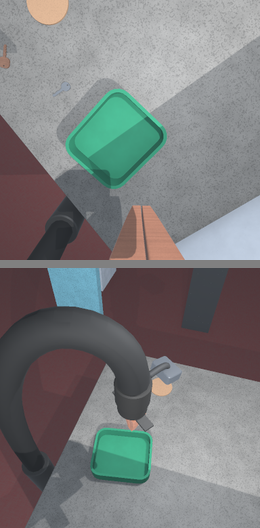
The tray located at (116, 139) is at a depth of 17.0 in.
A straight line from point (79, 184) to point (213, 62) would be 17.7 in long.
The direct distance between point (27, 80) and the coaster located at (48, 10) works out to 6.4 in.
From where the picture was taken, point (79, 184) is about 18.0 in away.
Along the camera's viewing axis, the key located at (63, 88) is 16.4 in out.
